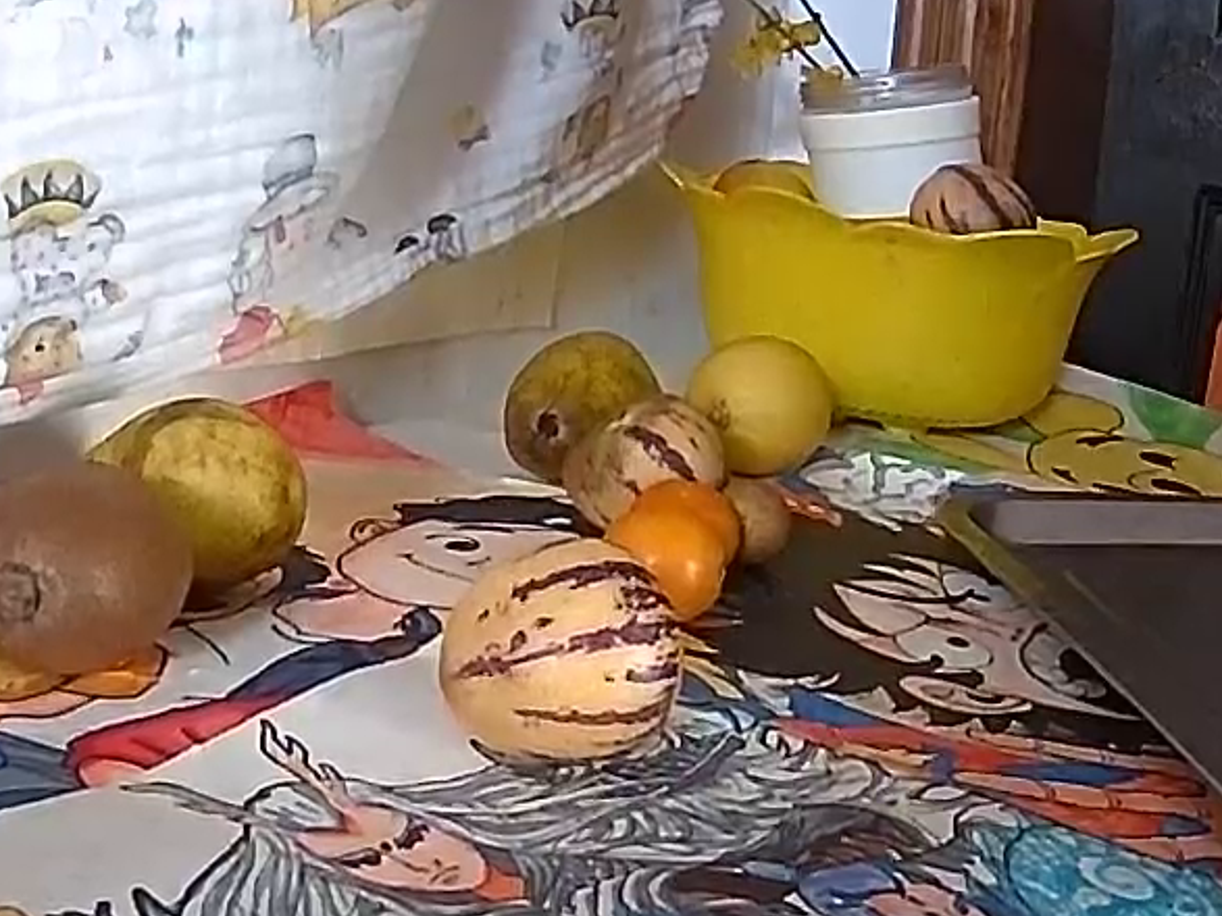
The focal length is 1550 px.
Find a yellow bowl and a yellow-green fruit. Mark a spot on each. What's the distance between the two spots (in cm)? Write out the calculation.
Yellow bowl: pixel (894, 290), depth ≈ 60.2 cm
Yellow-green fruit: pixel (211, 488), depth ≈ 39.3 cm
Offset in the image plane ≈ 26.6 cm
Depth offset = 60.2 − 39.3 = 20.9 cm
Distance = √(offset in the image plane² + depth offset²) = √(26.6² + 20.9²) = 33.8 cm
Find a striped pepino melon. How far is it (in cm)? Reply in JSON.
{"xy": [561, 654], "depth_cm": 31.6}
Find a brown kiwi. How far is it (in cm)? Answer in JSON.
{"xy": [65, 567], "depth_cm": 33.9}
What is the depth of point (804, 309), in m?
0.630
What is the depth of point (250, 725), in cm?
34.3
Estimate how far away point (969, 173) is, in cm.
58.1
